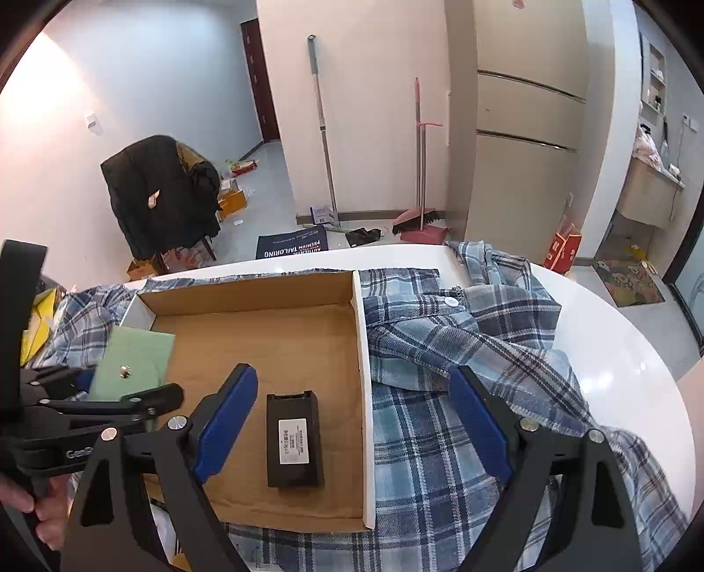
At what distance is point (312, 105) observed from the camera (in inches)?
46.15

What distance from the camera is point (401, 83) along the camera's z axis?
1.04 meters

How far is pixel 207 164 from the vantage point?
3.613 feet

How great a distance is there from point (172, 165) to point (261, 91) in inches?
123.79

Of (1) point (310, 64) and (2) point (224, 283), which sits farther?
(1) point (310, 64)

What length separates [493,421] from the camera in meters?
0.07

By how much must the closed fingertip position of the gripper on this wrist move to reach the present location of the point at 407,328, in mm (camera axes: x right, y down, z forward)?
(42, -10, 76)

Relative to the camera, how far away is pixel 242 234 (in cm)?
175.8

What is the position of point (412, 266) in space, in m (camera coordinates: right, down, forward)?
(0.066, -0.030, 0.285)

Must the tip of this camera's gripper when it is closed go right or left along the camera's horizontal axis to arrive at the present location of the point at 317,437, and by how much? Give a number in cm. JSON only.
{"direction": "left", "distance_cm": 2.3}

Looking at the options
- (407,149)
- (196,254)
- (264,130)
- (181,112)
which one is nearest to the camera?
(407,149)

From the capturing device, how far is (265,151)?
10.662 ft

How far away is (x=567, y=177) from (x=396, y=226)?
94.8 cm

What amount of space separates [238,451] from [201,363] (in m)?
0.09

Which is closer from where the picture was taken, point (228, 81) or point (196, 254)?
point (196, 254)

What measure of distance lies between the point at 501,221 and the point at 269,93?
378.6cm

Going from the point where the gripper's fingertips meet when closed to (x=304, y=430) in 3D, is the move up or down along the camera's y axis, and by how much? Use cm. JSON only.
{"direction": "down", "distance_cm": 5.2}

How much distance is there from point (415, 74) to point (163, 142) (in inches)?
51.03

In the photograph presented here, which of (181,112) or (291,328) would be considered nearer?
(291,328)

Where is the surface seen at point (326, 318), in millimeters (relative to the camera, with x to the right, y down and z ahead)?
(-21, 21, 234)

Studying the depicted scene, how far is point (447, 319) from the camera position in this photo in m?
0.20

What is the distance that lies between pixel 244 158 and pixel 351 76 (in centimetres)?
263.5

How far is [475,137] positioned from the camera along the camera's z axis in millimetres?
846

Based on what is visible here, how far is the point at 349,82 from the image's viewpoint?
1.07 meters

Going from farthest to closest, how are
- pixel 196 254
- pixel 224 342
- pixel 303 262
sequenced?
pixel 196 254, pixel 303 262, pixel 224 342

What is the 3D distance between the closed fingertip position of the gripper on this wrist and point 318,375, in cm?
8.1

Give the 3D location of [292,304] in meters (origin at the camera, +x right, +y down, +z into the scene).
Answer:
(-0.052, 0.010, 0.240)
